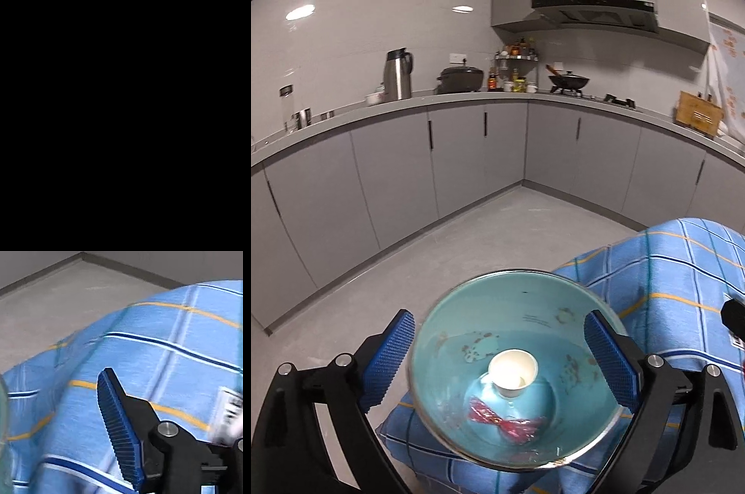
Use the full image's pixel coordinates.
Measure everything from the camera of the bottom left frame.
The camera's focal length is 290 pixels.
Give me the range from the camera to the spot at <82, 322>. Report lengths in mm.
Approx. 1363 millimeters.
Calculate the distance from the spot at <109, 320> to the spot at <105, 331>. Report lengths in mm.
Approx. 34 millimeters.
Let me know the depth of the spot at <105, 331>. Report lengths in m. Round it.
Approx. 0.33 meters.
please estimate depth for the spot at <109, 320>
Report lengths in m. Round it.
Approx. 0.36 meters.
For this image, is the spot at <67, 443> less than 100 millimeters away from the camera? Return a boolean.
False
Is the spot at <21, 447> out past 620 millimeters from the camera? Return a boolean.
False
